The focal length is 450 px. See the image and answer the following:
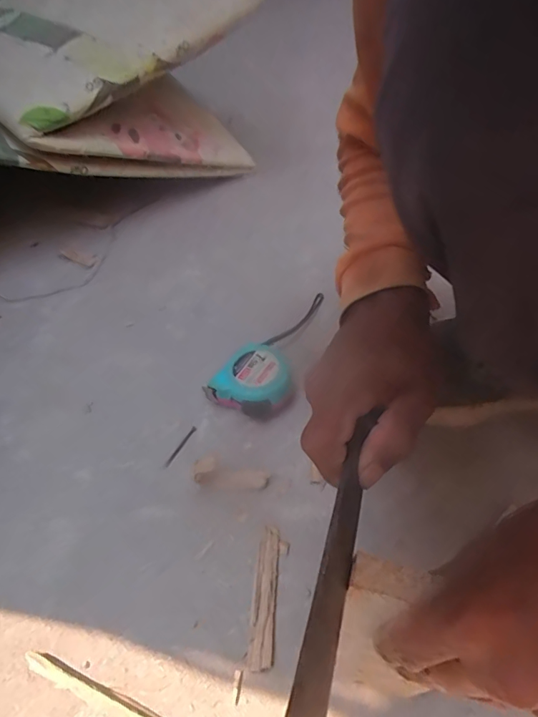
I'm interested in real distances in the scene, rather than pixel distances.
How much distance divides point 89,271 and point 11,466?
1.010 ft

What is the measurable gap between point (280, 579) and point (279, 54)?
1.171 m

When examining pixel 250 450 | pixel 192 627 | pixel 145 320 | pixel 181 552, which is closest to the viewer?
pixel 192 627

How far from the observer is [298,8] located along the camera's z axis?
52.49 inches

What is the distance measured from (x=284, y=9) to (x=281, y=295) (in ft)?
3.821

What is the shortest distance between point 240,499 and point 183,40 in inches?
24.44

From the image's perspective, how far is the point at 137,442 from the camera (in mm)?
487

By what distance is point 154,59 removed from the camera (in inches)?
25.19

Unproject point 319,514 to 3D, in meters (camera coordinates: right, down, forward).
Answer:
(0.047, 0.147, 0.426)

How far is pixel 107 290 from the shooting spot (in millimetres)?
637

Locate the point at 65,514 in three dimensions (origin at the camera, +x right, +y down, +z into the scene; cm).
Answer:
(-19.7, 15.1, 44.0)

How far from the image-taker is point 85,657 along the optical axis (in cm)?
36.7

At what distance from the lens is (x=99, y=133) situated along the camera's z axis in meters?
0.643

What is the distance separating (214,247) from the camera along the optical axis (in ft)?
2.270

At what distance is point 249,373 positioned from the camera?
1.589ft

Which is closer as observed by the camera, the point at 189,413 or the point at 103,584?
the point at 103,584

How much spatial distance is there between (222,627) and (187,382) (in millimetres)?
258

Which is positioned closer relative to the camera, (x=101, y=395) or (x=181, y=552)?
(x=181, y=552)

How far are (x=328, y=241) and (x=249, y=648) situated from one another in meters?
0.509

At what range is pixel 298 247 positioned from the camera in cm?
66.8

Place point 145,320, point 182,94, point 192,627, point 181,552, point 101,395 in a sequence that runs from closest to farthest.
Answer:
1. point 192,627
2. point 181,552
3. point 101,395
4. point 145,320
5. point 182,94

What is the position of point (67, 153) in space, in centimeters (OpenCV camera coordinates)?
(-28.2, -28.7, 63.7)
